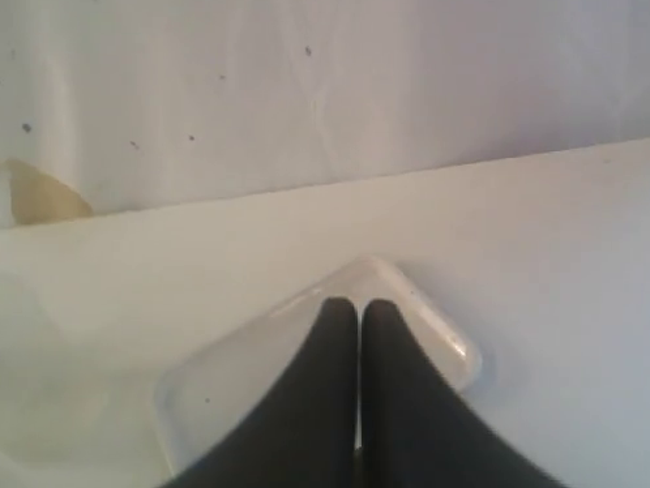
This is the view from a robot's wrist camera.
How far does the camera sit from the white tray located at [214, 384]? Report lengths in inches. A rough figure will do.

Roughly 22in.

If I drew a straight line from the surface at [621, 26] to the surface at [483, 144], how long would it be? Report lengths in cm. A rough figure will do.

Roughly 18cm.

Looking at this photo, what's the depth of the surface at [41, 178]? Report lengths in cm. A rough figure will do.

Roughly 82cm.

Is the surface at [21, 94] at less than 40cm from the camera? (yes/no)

No.

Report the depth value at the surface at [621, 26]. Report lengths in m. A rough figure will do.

Roughly 0.59m.

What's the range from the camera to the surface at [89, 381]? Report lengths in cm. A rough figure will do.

Roughly 62cm.

